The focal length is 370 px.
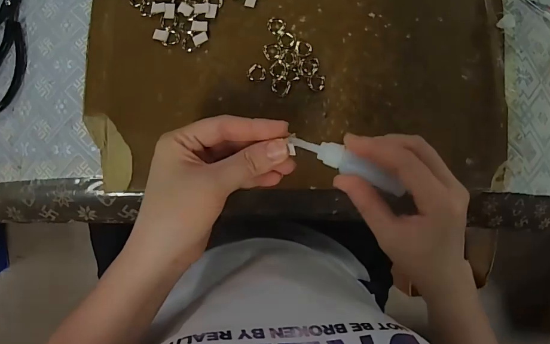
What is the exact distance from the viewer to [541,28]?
1.251 feet

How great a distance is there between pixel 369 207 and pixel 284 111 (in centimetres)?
13.0

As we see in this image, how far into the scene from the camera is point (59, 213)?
1.103 ft

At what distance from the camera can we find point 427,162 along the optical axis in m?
0.229

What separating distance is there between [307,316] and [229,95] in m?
0.205

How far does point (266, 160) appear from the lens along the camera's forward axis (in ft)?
0.813

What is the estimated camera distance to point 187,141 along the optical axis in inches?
9.81

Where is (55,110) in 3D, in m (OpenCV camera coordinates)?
(-0.218, -0.067, 0.318)

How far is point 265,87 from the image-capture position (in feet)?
1.090

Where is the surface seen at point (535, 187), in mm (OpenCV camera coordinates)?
(326, 9, 379)

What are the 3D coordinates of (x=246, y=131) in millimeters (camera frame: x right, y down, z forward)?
(-20, -28, 253)

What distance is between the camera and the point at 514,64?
37.3 centimetres

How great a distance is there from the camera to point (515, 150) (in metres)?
0.369

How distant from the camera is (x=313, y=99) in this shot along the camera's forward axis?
0.340 m
